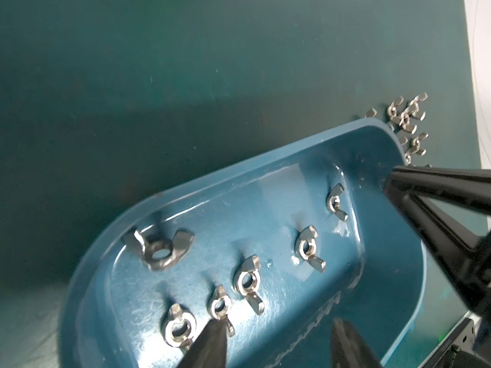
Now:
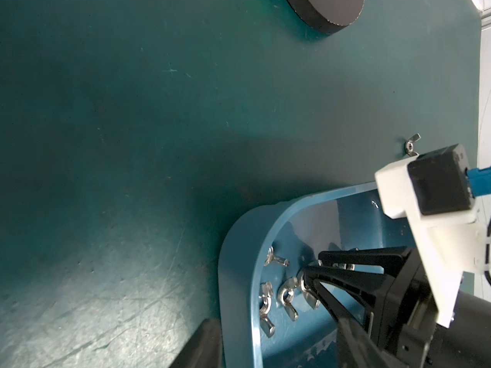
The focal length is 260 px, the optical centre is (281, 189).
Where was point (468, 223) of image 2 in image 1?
moved
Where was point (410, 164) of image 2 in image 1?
moved
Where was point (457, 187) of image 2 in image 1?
moved
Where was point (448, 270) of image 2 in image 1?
moved
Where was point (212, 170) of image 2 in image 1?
[61, 182]
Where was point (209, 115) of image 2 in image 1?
[35, 109]
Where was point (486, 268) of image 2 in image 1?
moved
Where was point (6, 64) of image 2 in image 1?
out of view
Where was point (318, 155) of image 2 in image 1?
[236, 124]
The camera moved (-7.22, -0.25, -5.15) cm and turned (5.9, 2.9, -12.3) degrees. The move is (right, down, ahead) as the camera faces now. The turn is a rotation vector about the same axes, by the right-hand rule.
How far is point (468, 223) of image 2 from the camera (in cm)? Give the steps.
In image 1: it moved, so can't triangulate
Depth by eye ≈ 13.6 cm
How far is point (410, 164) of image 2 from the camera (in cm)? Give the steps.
In image 1: it moved, so can't triangulate
Depth by eye ≈ 14.6 cm
